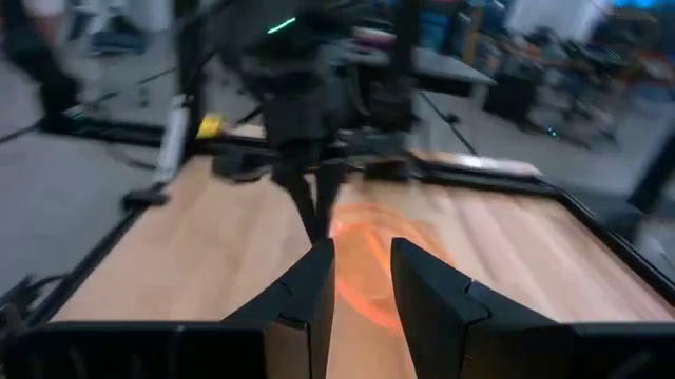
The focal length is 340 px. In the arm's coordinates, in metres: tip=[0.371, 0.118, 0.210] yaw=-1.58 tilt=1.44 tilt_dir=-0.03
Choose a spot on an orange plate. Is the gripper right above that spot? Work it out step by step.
Orange plate: at (370, 264)
Going straight down, the gripper lands: below the image
Error right in the image: about 0.063 m
Error up in the image: about 0.259 m
Image right, in the arm's axes = (cos(yaw), sin(yaw)) = (cos(-1.58), sin(-1.58)) = (-0.009, -1.000)
Image up, in the arm's axes = (-sin(yaw), cos(yaw)) = (1.000, -0.009)
Move = error right * image right + error up * image up = 0.063 * (-0.009, -1.000) + 0.259 * (1.000, -0.009) = (0.258, -0.065) m
Goal = tip + move = (0.371, 0.118) + (0.258, -0.065) = (0.629, 0.053) m
Length of the move = sqrt(0.258^2 + (-0.065)^2) = 0.266 m
Lined up (within 0.02 m)? 0.266 >= 0.02, so no
